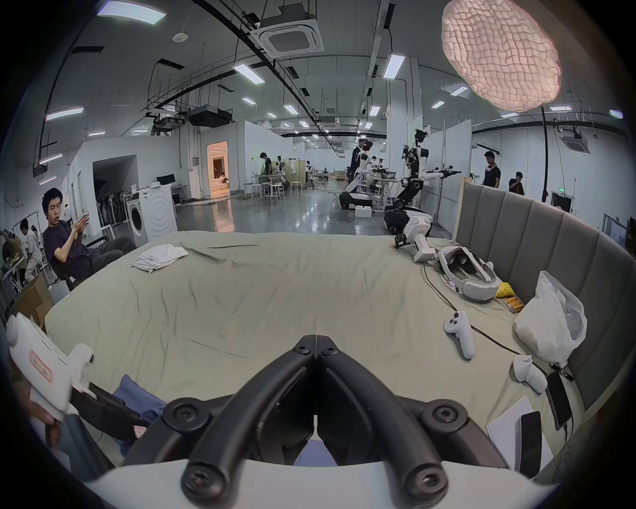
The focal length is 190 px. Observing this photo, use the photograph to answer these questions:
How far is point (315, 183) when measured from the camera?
641.4 centimetres

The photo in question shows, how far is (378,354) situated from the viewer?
0.335 metres

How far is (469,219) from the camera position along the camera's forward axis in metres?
0.770

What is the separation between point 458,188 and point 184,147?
28.099 ft

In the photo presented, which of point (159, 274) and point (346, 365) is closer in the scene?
point (346, 365)

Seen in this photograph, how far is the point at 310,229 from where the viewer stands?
2797mm

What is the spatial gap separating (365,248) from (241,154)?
7112 mm

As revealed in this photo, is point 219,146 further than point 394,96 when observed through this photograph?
Yes

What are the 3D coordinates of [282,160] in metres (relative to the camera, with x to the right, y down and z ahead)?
(-1.329, -3.473, 6.283)

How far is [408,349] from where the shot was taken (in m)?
0.340

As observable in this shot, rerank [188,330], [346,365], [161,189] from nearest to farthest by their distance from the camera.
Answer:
[346,365], [188,330], [161,189]

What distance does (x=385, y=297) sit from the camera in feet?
1.667

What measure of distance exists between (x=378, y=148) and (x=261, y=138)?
4529mm

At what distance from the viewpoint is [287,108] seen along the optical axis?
5750 mm

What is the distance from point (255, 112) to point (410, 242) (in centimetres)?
809.8

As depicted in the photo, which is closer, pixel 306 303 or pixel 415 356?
pixel 415 356

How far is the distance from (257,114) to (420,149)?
6.938 metres

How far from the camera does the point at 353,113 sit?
19.719ft

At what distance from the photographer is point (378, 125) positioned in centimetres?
578.7

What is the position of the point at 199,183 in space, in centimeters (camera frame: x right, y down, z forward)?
(-481.1, -288.7, 632.9)

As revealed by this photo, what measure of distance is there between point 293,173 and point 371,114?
12.338 feet

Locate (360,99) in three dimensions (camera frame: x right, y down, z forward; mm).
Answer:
(1650, -6032, 5589)

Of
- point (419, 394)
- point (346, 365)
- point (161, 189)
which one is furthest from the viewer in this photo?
point (161, 189)
